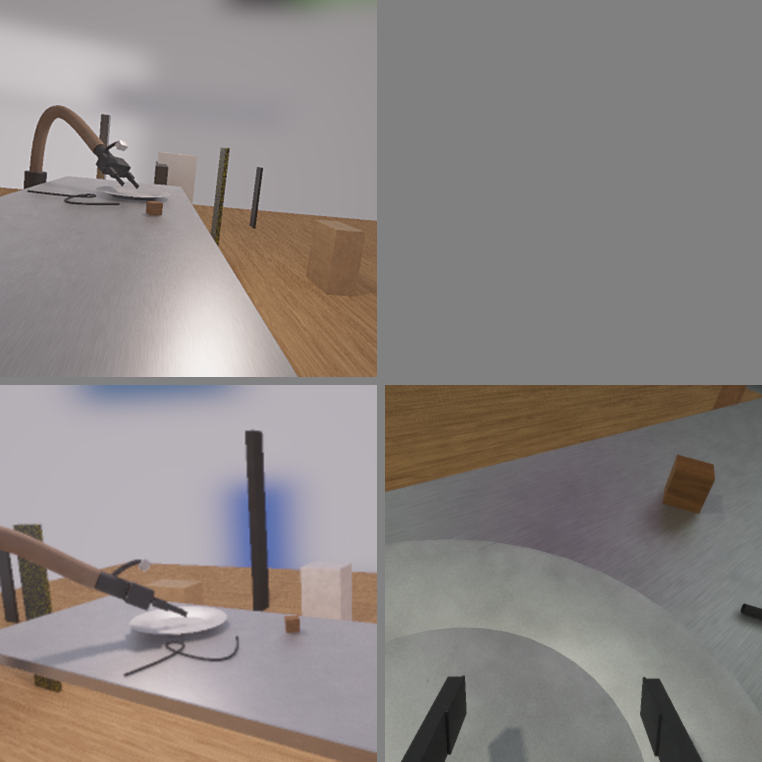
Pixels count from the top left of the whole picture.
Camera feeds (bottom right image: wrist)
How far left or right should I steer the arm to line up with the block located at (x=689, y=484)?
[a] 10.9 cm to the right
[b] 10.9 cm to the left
a
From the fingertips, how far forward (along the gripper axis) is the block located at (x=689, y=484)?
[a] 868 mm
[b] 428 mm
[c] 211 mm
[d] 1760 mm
c
